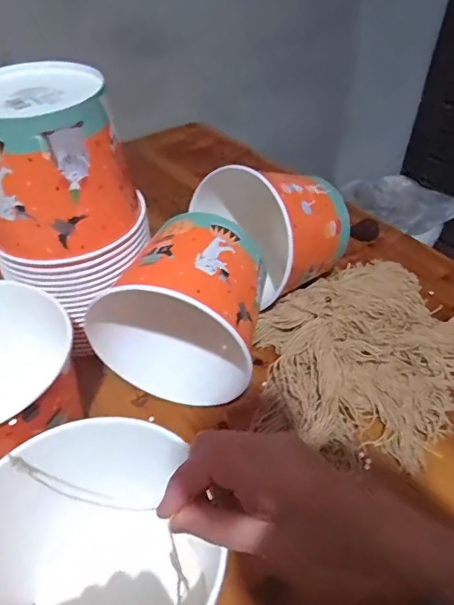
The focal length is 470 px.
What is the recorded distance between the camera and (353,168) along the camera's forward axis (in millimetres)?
1683

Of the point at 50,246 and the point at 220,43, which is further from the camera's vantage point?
the point at 220,43

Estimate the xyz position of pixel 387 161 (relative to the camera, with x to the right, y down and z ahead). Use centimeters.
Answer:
(55.2, -48.5, 162.7)

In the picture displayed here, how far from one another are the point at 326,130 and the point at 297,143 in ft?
0.457

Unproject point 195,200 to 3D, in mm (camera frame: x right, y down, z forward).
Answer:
(-38, -122, 567)

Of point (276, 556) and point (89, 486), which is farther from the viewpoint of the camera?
point (276, 556)

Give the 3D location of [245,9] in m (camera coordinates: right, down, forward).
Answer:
(0.055, -0.858, 1.387)

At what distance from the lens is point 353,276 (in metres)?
0.606

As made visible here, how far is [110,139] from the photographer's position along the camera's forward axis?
0.434 metres

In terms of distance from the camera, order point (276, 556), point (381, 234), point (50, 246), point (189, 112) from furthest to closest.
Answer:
1. point (189, 112)
2. point (381, 234)
3. point (50, 246)
4. point (276, 556)

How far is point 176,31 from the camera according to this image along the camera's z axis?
148.0cm

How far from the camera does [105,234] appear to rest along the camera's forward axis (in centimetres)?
46.7

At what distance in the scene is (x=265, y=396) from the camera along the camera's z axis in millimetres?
497

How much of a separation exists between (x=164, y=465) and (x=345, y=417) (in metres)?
0.218

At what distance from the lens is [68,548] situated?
382mm

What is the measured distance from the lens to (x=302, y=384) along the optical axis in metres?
0.492

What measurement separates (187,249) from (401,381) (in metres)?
0.262

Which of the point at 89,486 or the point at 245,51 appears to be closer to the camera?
the point at 89,486

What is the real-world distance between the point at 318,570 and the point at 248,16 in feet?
4.844

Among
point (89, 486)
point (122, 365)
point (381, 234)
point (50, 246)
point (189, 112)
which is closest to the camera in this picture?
point (89, 486)

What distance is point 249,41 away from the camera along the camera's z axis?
146.9 cm

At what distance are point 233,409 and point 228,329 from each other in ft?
0.435

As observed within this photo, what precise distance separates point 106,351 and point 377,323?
0.990ft
